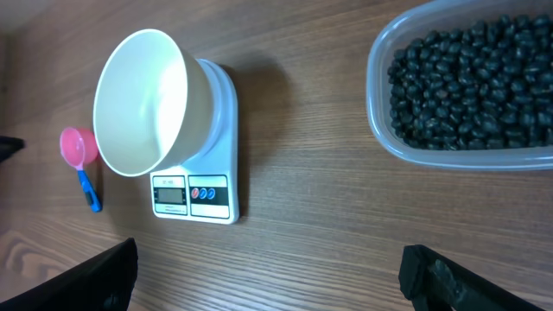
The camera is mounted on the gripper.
forward end effector travel left to the bowl @ x=152, y=113:
305 mm
left or right from the fingertips to the bowl @ x=152, y=113:
Left
TCP approach distance the scale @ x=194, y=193:
244 mm
left/right shift for the scale:
Left: 106 mm
